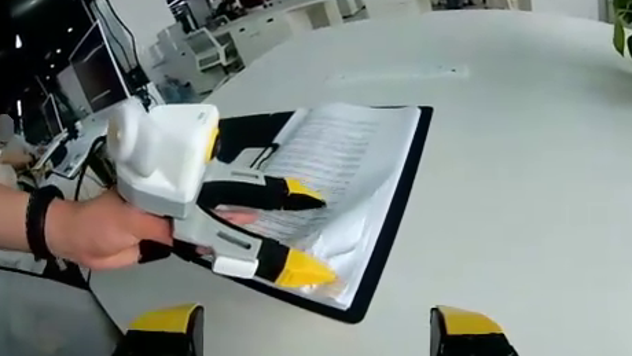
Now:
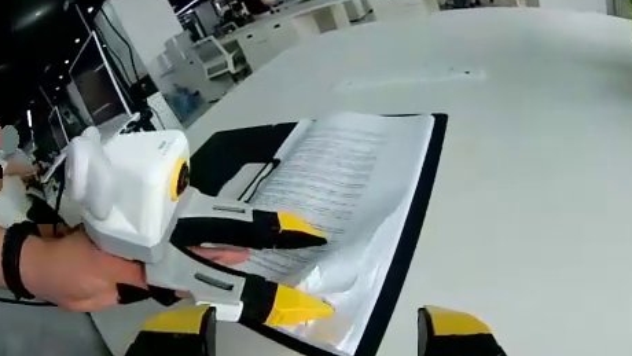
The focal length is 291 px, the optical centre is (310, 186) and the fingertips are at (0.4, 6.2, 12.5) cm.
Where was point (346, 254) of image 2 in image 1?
[343, 222]
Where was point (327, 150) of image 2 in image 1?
[323, 136]
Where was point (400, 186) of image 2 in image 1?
[389, 166]
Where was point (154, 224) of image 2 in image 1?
[191, 182]
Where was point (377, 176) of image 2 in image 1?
[368, 158]
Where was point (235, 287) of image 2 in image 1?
[252, 247]
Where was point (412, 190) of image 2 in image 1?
[400, 170]
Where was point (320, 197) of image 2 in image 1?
[317, 176]
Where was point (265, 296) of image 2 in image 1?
[278, 256]
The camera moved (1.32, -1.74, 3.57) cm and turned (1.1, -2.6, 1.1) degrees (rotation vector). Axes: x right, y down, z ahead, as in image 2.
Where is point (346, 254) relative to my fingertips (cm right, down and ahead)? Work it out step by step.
Same point in image 1: (343, 222)
Lens distortion: small
Without the rotation = (343, 222) rotated by (-1.1, 2.6, -1.1) degrees = (357, 227)
Shift in y = 227 - 254 = -27 px
Pixels from centre = 227 - 186 = 41 px
Depth = (focal length · move down - pixels from centre · move ahead) / shift = (291 · (-1.74) - 41 · 3.57) / (-27) = (-506.34 - 146.37) / (-27) = -652.71 / (-27) = 24.2 cm
Right of the camera ≈ 3.0 cm
Down from the camera ≈ 5.8 cm
From the fingertips = (right, down, depth) - fingertips = (3.0, 5.8, 24.2) - (0.4, 6.2, 12.5) = (2.6, -0.4, 11.7) cm
Between the fingers? no
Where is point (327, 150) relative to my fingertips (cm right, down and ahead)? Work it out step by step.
Same point in image 1: (323, 136)
Lens distortion: small
Without the rotation = (323, 136) rotated by (-1.1, 2.6, -1.1) degrees = (335, 141)
Shift in y = 141 - 150 = -9 px, too small to triangulate
Depth by eye ≈ 36.0 cm
Right of the camera = (x - centre x) · depth / focal length = (327 - 310) · 36.0 / 291 = 2.1 cm
Down from the camera = (y - centre y) · depth / focal length = (150 - 186) · 36.0 / 291 = -4.5 cm
From the fingertips = (right, down, depth) - fingertips = (2.1, -4.5, 36.0) - (0.4, 6.2, 12.5) = (1.7, -10.7, 23.5) cm
Between the fingers? no
